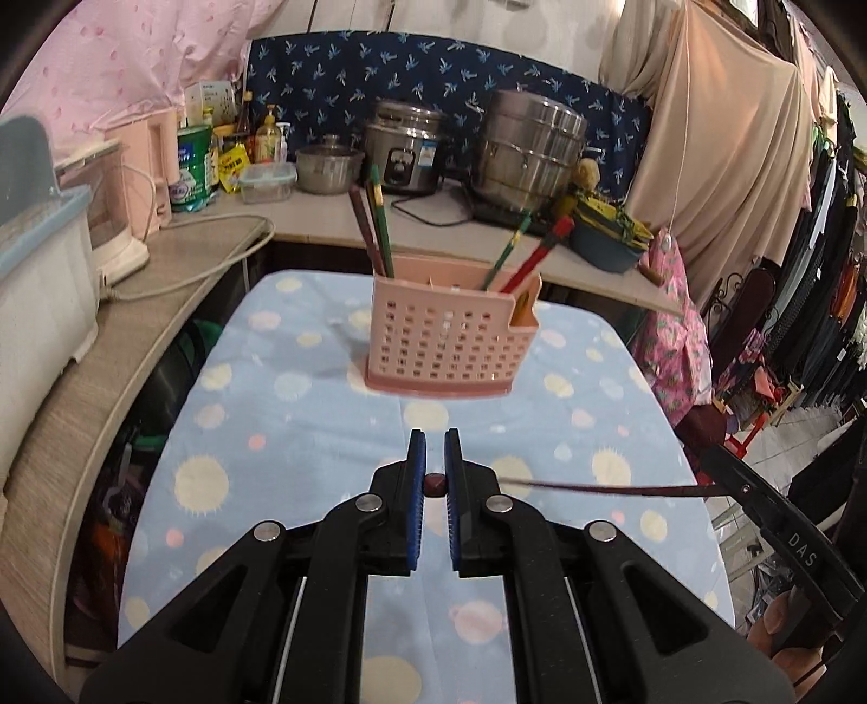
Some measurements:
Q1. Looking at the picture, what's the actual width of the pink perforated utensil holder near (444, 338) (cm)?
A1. around 17.7 centimetres

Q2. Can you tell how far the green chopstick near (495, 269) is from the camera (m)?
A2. around 0.355 metres

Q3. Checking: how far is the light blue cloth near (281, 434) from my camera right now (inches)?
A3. around 12.2 inches

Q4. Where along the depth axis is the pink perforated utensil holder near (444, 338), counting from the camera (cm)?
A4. around 34.2 centimetres

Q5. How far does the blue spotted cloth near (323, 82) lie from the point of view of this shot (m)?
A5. around 0.791 metres

